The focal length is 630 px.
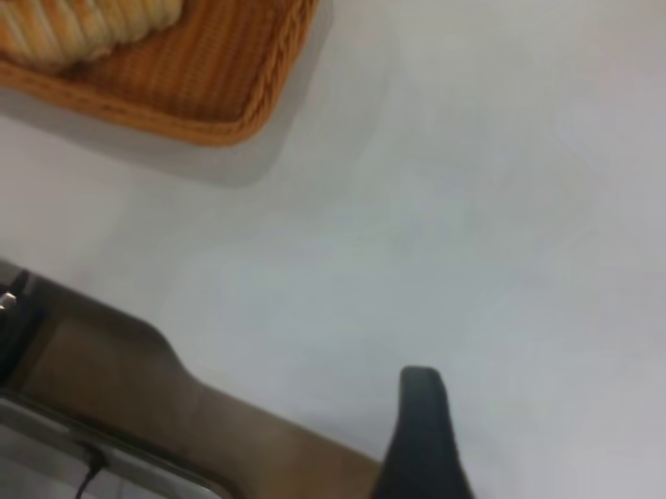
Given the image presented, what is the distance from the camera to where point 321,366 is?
0.48 m

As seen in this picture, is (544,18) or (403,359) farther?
(544,18)

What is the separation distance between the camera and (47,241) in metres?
0.48

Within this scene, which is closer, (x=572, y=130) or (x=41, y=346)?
(x=572, y=130)

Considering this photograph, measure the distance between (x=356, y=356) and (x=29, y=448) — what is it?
0.83m

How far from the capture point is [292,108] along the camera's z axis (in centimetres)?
51.9

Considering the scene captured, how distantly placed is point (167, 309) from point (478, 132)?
0.29 meters

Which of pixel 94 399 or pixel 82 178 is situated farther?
pixel 94 399

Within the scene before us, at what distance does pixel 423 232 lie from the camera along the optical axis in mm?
507

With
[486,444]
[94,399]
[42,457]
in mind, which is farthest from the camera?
[94,399]

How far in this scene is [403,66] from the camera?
53.5 cm

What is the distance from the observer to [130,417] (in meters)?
1.30

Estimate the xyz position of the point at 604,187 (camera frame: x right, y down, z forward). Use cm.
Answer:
(22.9, -5.5, 52.8)

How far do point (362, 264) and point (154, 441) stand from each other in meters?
0.95

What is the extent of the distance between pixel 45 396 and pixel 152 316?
3.155 ft

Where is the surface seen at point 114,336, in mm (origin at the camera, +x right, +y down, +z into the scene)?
(-443, 171, 1328)

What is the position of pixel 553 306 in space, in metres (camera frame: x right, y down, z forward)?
(0.178, 0.041, 0.504)

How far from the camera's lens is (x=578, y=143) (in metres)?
0.53

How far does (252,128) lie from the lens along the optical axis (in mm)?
412

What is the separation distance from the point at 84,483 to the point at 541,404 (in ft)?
2.80

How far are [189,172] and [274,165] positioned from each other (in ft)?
0.22

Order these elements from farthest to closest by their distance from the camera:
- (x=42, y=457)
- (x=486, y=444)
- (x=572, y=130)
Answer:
(x=42, y=457) > (x=572, y=130) > (x=486, y=444)

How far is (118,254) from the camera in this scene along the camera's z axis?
48.4cm
